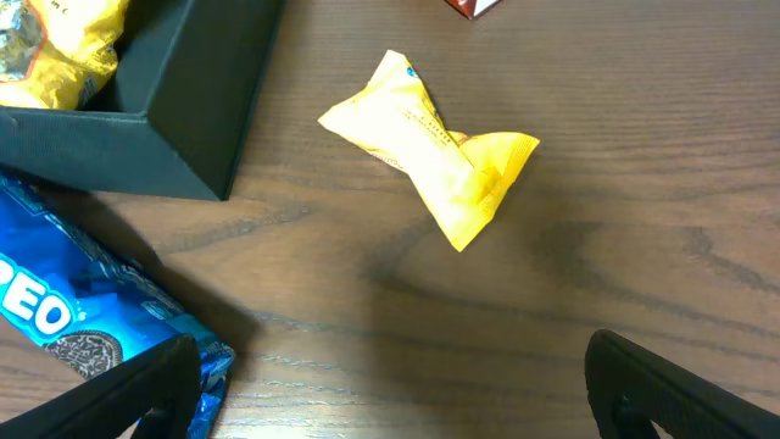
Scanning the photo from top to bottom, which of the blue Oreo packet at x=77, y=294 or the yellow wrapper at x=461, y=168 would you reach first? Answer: the yellow wrapper
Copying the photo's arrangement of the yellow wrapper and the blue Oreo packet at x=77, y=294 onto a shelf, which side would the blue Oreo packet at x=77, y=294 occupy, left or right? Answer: left
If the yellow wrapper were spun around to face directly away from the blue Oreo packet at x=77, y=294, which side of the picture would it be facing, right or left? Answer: right
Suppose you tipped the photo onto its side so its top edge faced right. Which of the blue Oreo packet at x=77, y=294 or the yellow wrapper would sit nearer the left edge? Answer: the blue Oreo packet
